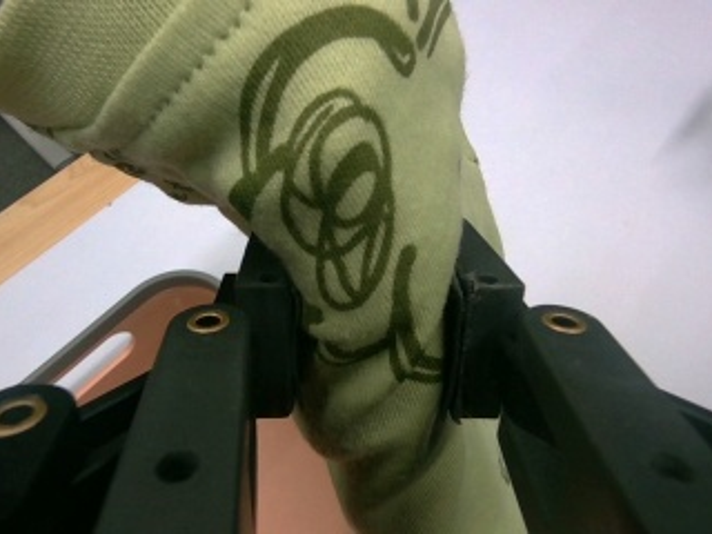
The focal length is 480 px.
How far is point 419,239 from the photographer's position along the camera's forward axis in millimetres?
77

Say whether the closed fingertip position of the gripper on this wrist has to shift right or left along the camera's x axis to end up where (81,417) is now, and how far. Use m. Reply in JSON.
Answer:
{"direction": "left", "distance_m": 0.036}

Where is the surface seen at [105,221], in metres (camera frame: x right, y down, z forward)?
(-0.224, -0.041, 0.418)

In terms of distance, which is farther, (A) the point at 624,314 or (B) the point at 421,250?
(A) the point at 624,314

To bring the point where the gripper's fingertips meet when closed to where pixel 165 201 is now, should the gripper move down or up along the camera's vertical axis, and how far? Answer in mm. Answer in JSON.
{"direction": "up", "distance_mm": 55}

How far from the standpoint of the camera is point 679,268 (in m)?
0.376

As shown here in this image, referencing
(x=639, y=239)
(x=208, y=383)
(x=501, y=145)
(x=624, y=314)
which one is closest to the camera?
(x=208, y=383)

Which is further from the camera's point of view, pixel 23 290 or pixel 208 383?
pixel 23 290

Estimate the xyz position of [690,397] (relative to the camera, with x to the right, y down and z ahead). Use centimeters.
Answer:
(21.6, 8.4, 32.4)

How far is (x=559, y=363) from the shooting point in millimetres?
69

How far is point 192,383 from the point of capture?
63 mm

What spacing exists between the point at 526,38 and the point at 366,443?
1.817ft

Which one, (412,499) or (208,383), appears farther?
(412,499)

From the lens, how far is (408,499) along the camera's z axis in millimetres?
99

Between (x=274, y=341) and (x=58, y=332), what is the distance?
352 mm

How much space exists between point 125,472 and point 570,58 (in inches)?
22.63

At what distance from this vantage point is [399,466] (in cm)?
9.4

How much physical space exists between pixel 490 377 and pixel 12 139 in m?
1.952

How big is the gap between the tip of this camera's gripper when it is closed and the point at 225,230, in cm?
31.9

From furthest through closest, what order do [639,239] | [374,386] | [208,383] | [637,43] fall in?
[637,43] > [639,239] > [374,386] > [208,383]

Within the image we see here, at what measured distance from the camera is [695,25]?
529mm

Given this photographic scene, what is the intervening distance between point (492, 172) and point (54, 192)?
421 millimetres

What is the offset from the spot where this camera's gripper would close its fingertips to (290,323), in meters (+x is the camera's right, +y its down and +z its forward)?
(-0.009, 0.015, -0.024)

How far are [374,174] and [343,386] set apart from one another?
0.039 meters

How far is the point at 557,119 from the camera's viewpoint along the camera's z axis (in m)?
0.466

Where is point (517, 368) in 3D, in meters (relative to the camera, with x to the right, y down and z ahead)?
(0.026, 0.016, 0.079)

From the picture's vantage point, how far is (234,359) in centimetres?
6.8
